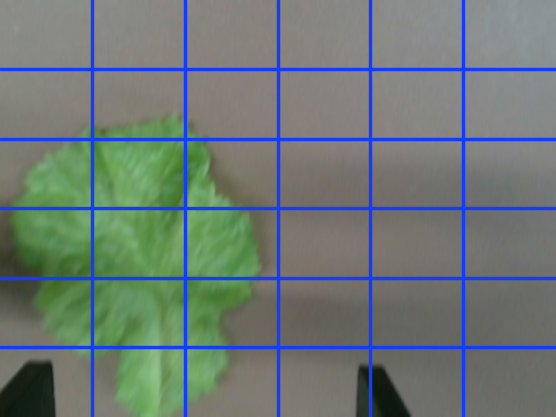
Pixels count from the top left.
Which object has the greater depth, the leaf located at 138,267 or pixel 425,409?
Pixel 425,409 is the farther one.
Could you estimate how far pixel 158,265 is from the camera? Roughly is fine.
245 mm, roughly.
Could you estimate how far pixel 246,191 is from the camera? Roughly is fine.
The camera is 271 mm from pixel 246,191.
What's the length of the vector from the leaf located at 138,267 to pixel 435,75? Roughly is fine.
Around 175 mm.
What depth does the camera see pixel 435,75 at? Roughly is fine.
Estimated at 262 mm.
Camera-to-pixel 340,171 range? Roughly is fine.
273 mm or so.
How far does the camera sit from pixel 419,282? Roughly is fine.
Approximately 296 mm.
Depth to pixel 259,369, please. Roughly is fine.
I'd estimate 304 mm.
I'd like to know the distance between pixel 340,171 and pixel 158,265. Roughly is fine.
Close to 104 mm.
